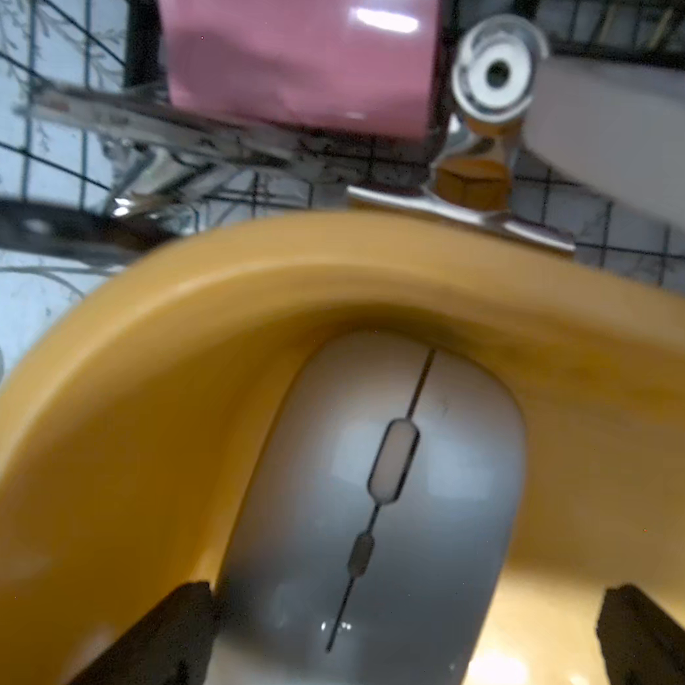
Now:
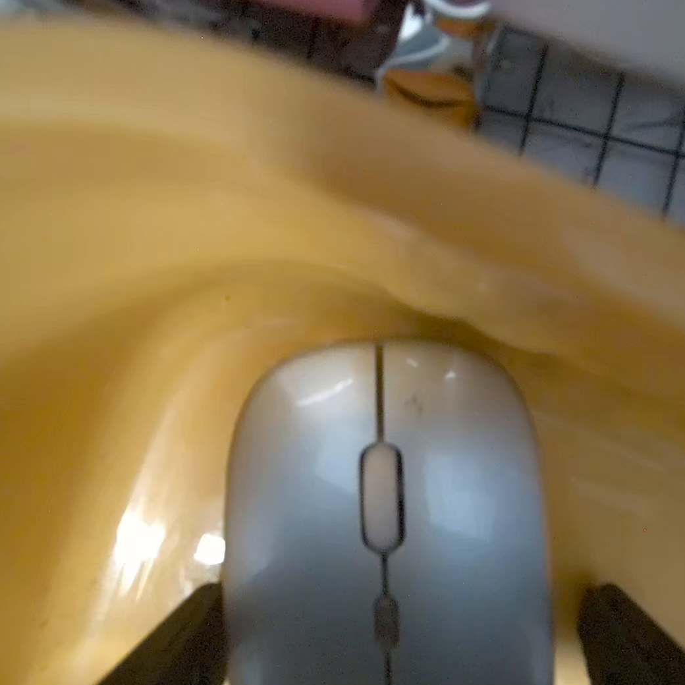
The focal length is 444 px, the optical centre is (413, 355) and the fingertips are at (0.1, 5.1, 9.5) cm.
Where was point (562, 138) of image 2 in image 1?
[576, 193]
